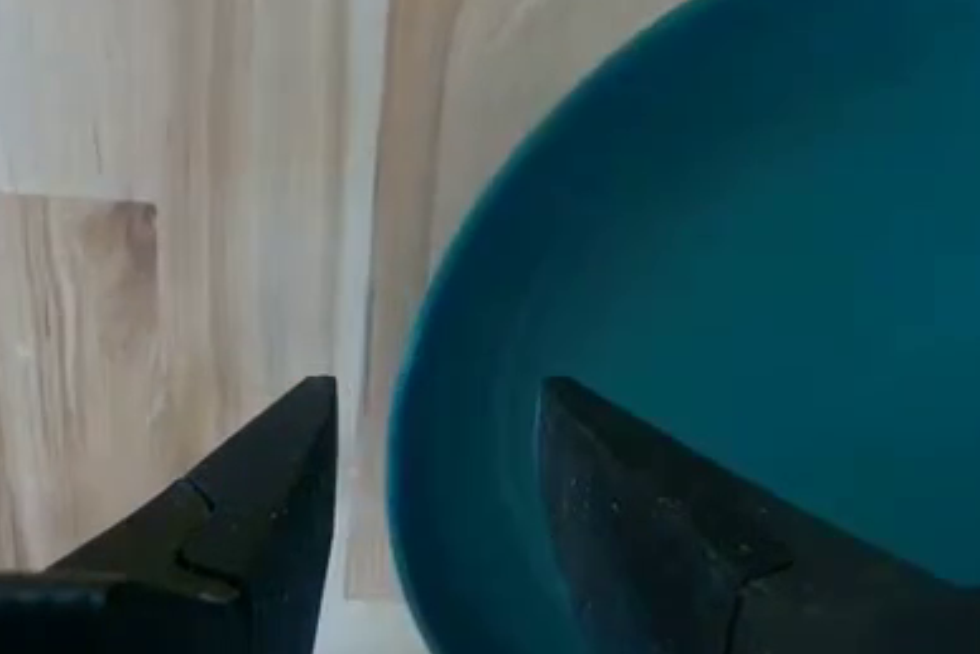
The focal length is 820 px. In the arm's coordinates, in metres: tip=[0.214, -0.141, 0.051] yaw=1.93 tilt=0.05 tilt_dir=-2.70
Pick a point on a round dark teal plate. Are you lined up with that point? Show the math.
Round dark teal plate: at (819, 236)
Where the gripper would land: (432, 316)
Error right in the picture ≈ 0.081 m
Error up in the picture ≈ 0.008 m
Picture right, in the arm's axes = (cos(yaw), sin(yaw)) = (cos(1.93), sin(1.93)) = (-0.352, 0.936)
Picture up, in the arm's axes = (-sin(yaw), cos(yaw)) = (-0.936, -0.352)
Move = error right × picture right + error up × picture up = 0.081 × (-0.352, 0.936) + 0.008 × (-0.936, -0.352) = (-0.036, 0.073) m
Goal = tip + move = (0.214, -0.141) + (-0.036, 0.073) = (0.178, -0.068) m
Distance to move = √((-0.036)² + 0.073²) = 0.081 m
Lined up (within 0.02 m)? 0.081 ≥ 0.02, so no
